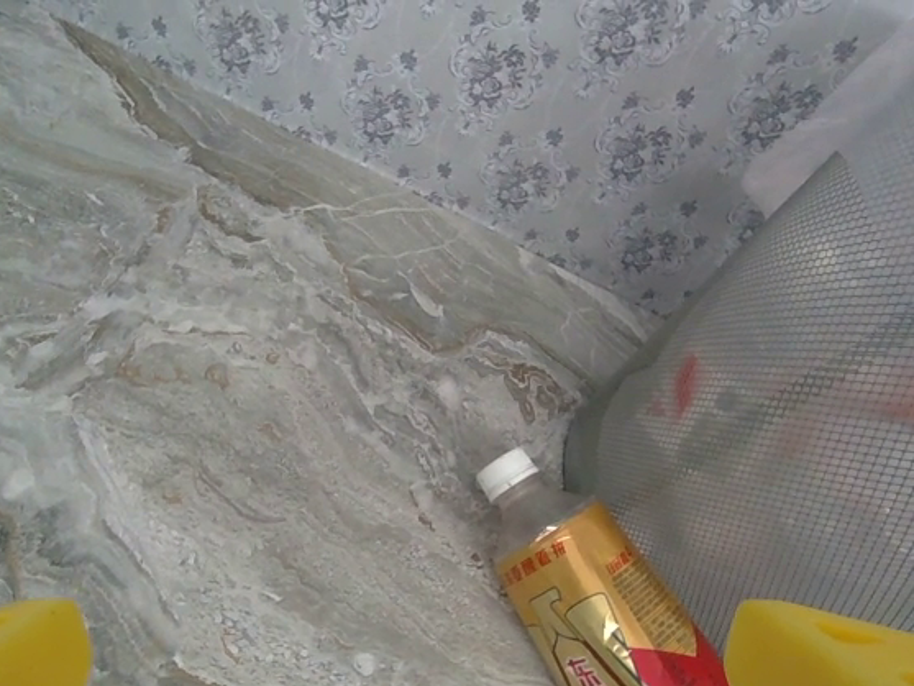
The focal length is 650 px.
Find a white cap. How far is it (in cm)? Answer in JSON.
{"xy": [514, 466], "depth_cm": 33.5}
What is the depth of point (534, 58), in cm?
42.1
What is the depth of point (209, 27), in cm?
45.4
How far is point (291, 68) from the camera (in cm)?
46.4
